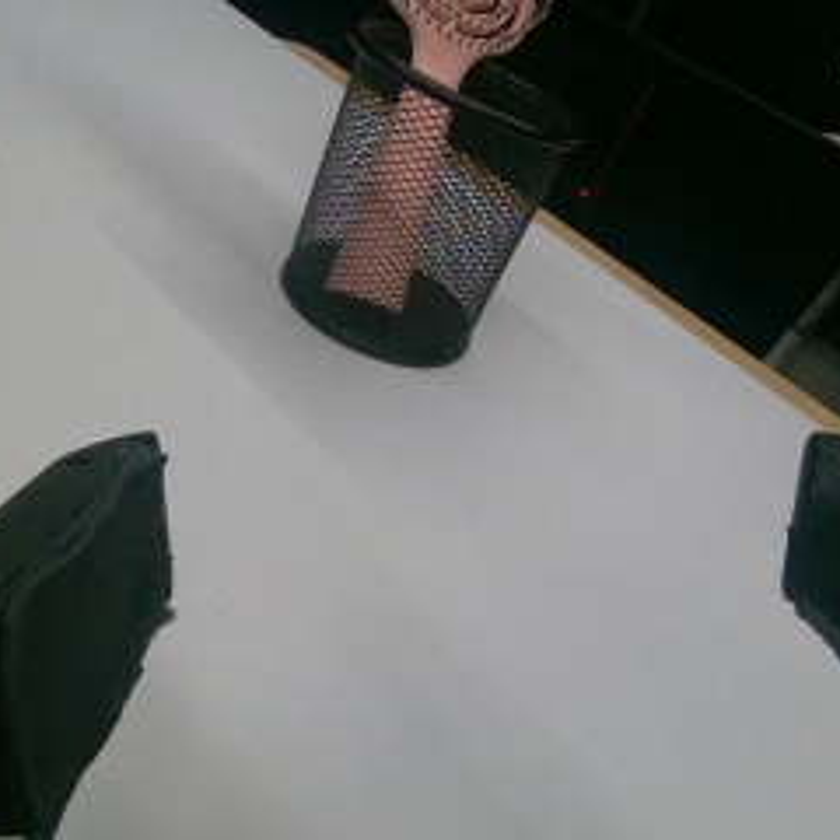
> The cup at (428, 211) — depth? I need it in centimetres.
25.9 centimetres
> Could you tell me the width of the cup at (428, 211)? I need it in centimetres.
7.6 centimetres
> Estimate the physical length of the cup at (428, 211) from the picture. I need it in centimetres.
11.9 centimetres
